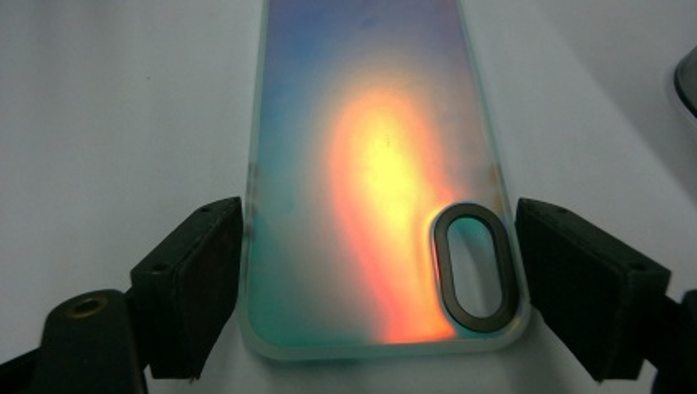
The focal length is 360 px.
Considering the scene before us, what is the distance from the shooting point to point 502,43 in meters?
0.14

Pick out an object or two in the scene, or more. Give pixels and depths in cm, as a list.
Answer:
- case [370,148]: 10.4 cm

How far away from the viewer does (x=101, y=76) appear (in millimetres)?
132

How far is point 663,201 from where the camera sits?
0.365 feet

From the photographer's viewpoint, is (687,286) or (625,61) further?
(625,61)

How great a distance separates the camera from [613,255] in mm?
63

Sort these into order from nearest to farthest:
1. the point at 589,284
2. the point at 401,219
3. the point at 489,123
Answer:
the point at 589,284 < the point at 401,219 < the point at 489,123

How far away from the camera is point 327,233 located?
0.10m

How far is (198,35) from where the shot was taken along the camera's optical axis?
0.458ft

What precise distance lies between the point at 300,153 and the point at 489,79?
7.7cm

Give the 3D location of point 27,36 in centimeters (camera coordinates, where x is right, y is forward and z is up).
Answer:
(-12.7, 14.1, 6.4)

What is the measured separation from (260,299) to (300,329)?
0.041ft

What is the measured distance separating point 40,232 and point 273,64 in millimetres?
94

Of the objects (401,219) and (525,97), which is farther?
(525,97)

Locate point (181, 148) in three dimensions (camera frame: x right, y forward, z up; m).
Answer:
(-0.056, 0.120, 0.017)

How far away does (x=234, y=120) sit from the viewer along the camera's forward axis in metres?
0.12

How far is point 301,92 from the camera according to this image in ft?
0.39

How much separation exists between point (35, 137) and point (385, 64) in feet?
0.41
